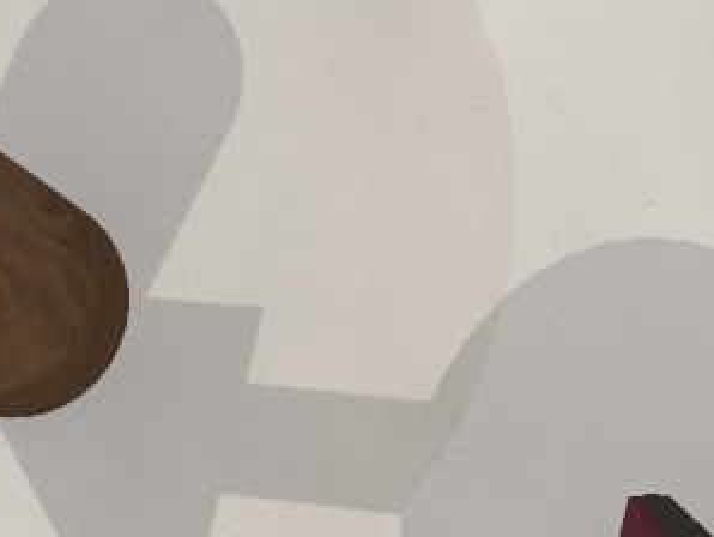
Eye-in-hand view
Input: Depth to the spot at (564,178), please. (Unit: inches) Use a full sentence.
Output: Relative to the camera, the spot at (564,178) sits at a depth of 6.1 inches.
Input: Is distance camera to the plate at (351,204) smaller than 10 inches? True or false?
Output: true
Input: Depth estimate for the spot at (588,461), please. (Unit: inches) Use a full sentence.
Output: The camera is separated from the spot at (588,461) by 5.7 inches.
